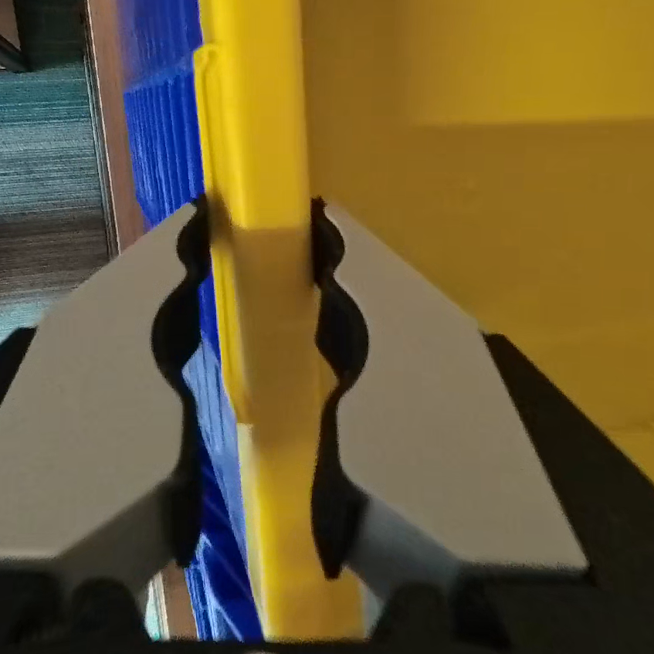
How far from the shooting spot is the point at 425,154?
7.20 inches

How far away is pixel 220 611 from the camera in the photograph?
213mm

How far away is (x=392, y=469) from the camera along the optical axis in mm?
76

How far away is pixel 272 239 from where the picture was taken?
0.126 m

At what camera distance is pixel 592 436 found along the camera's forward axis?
83 millimetres

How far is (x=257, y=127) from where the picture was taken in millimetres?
117

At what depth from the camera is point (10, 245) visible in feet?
4.832

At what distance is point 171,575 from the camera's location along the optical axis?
557mm

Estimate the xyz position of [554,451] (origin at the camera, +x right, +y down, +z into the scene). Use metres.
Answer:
(0.027, 0.014, 0.080)

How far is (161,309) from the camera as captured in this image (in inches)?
3.77
